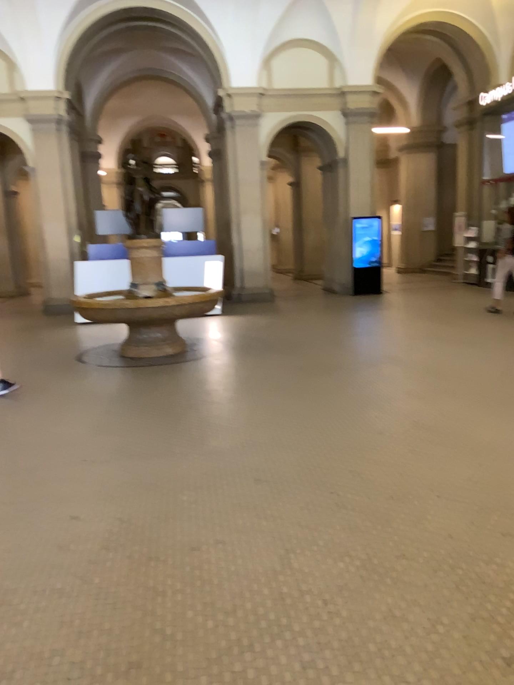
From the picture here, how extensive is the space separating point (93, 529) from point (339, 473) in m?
1.45

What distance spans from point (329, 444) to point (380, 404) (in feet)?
3.14

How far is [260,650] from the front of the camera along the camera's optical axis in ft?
6.60

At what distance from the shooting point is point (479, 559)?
2484mm

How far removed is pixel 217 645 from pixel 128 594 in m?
0.50

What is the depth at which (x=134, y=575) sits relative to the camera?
2492 mm

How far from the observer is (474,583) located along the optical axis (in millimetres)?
2318

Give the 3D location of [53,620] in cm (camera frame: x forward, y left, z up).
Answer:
(222, 80, -110)

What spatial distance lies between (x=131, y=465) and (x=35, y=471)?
2.05 feet

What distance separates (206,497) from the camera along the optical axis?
126 inches

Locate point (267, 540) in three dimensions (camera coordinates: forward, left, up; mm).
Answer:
(2727, -46, -960)

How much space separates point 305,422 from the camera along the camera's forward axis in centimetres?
439

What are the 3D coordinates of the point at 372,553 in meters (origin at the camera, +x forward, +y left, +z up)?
(2.57, -0.51, -0.96)

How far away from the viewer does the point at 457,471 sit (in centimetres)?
338

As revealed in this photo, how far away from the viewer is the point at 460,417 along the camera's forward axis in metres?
4.29

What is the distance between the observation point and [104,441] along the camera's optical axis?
4.18m

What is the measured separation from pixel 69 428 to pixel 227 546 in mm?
2279
